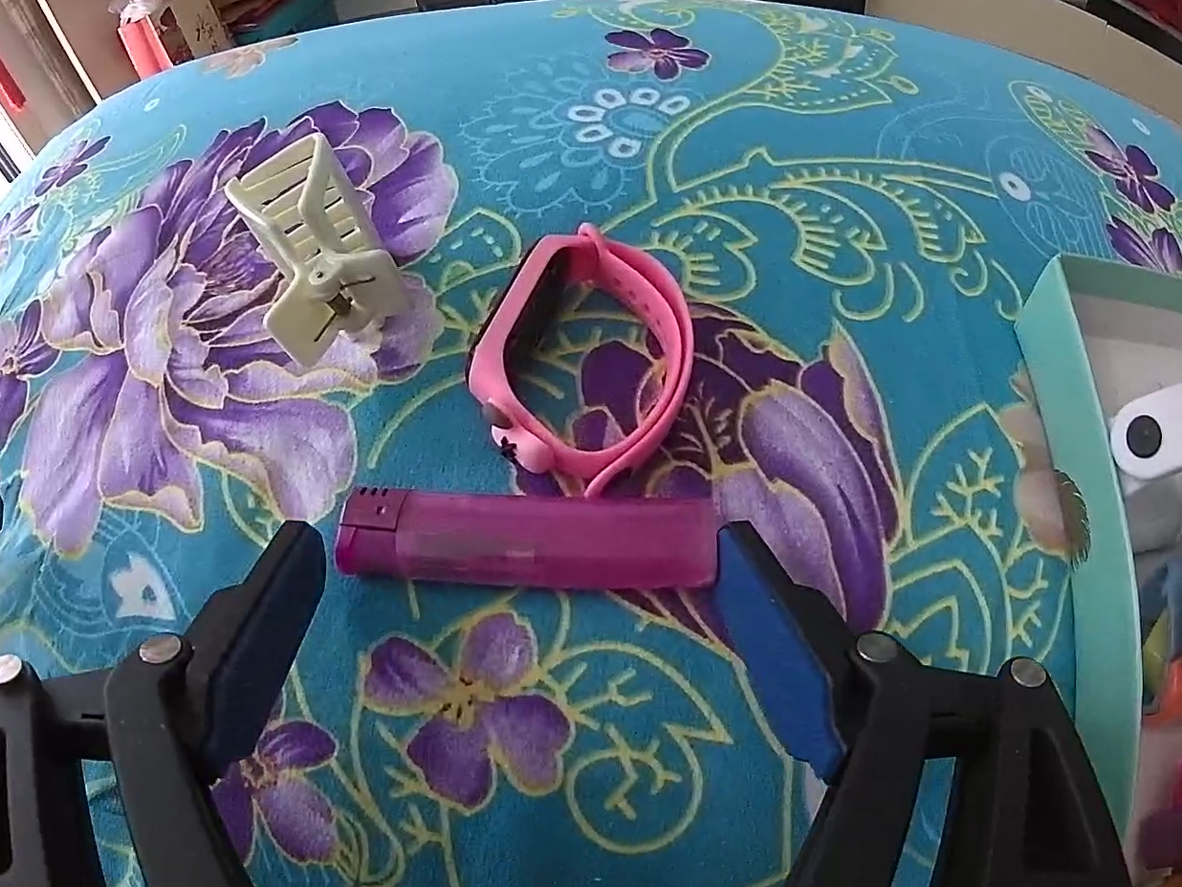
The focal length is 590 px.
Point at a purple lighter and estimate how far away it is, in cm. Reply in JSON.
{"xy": [465, 538], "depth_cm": 11.4}
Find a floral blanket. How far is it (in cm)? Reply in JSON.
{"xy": [475, 771], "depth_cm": 9.4}
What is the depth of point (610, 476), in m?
0.117
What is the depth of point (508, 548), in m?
0.112
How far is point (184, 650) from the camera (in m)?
0.068
